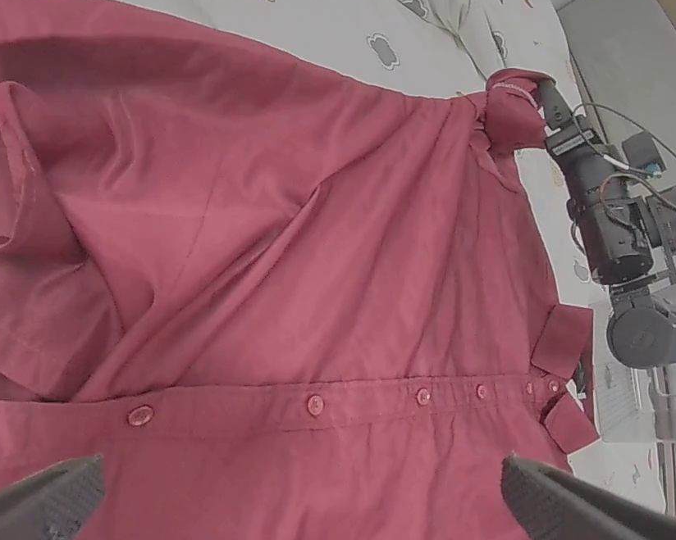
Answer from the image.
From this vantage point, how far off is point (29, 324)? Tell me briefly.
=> 0.144 m from the camera.
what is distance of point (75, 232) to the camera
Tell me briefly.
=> 0.177 m or so.
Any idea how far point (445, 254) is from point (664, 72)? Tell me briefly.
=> Somewhere around 1.058 m.
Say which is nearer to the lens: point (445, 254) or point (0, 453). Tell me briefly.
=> Looks like point (0, 453).
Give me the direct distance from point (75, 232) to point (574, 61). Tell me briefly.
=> Around 1.397 m.
